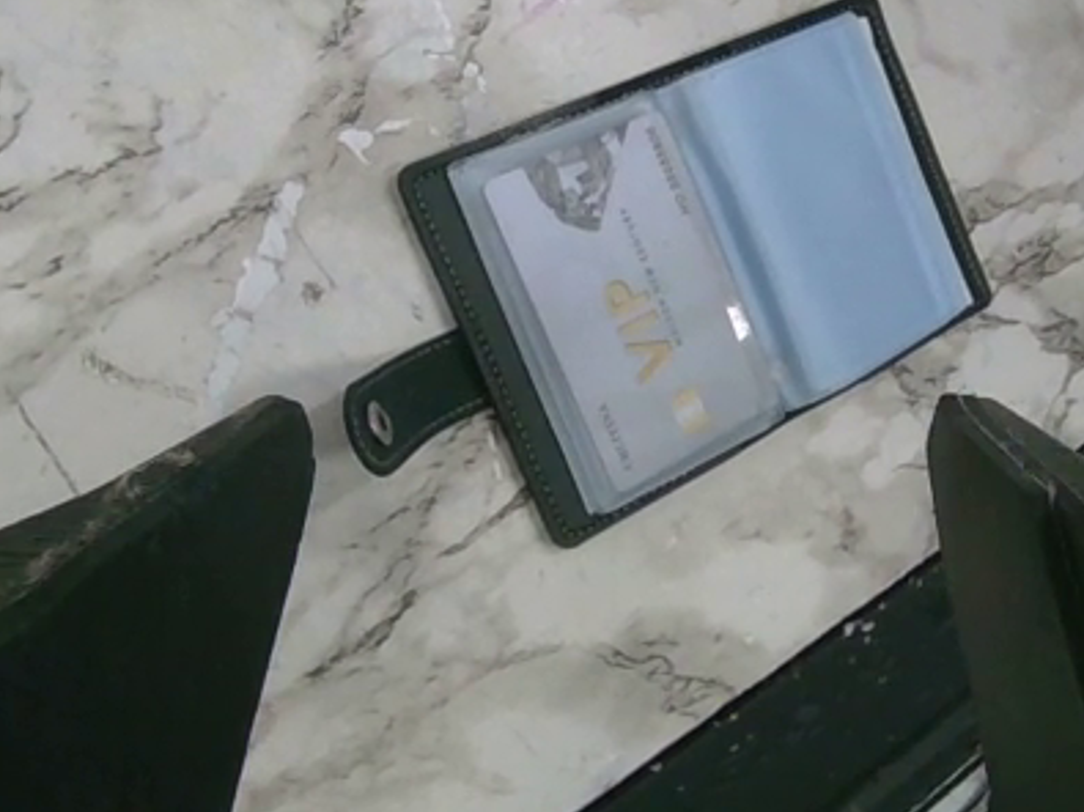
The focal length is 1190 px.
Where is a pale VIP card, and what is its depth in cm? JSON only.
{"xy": [602, 223], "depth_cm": 30.4}
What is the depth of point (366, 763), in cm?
27.6
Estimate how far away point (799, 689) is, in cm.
33.3
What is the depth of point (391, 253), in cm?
28.9
